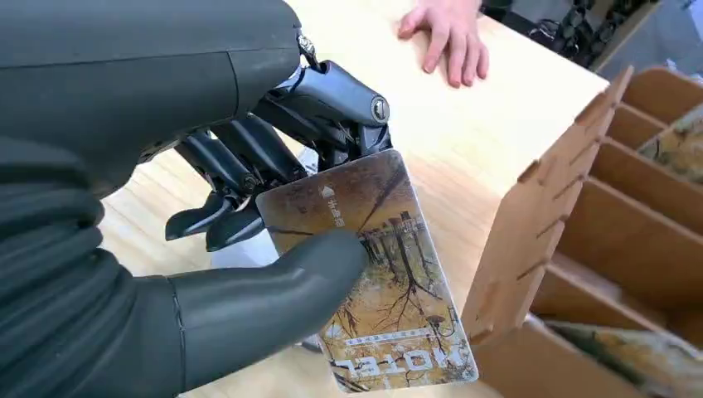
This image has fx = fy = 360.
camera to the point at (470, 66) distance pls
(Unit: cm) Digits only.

38

